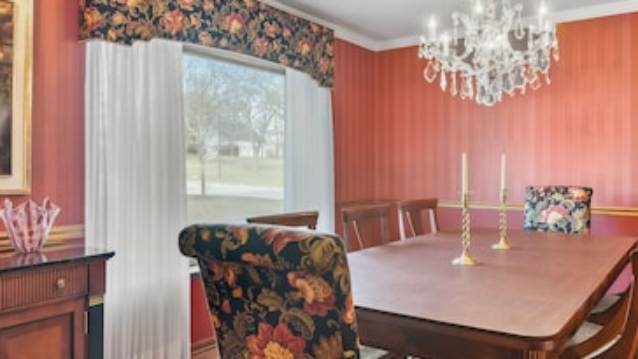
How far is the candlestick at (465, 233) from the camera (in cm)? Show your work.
Opposite edges: (465, 190), (465, 266)
True size: about 31.9 cm
Size in the image = 266 - 190 = 76 px
Focal length: about 520 px
Distance from the camera = focal length * true size / size in the image = 520 * 31.9 / 76 = 218.3 cm
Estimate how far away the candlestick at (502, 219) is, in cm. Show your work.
Opposite edges: (501, 188), (501, 250)
True size: about 31.7 cm
Size in the image = 250 - 188 = 62 px
Distance from the camera = focal length * true size / size in the image = 520 * 31.7 / 62 = 265.9 cm
